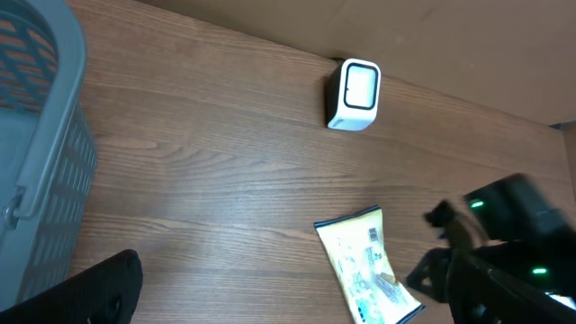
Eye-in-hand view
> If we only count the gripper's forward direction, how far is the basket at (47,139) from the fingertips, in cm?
11.0 cm.
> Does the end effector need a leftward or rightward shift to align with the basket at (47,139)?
Left.
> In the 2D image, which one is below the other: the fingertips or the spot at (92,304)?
The spot at (92,304).
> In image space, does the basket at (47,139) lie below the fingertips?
No.
